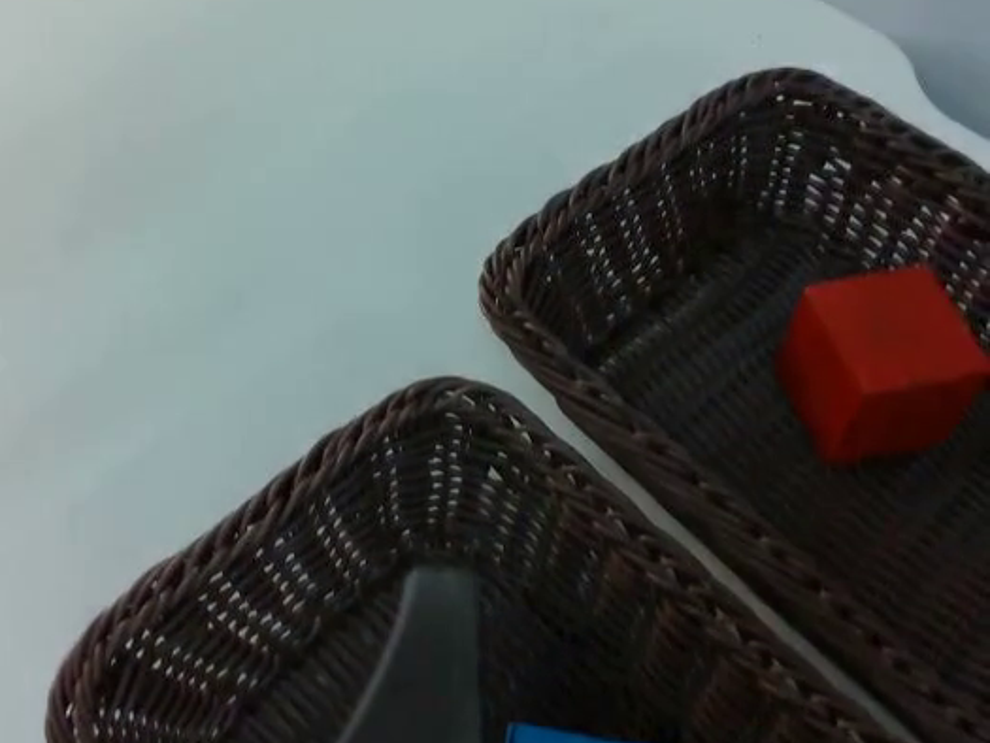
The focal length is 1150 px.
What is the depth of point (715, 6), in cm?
61.9
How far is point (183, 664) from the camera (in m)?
0.389
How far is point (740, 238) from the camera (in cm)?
50.6
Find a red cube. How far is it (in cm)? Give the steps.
Location: (883, 368)
Edges: (865, 274), (900, 451)
Size in the image = sqrt((900 - 865)^2 + (451 - 274)^2) = 180 px
Actual size ≈ 6.8 cm
Distance from the camera = focal length * actual size / size in the image = 1150 * 6.8 / 180 = 43.4 cm
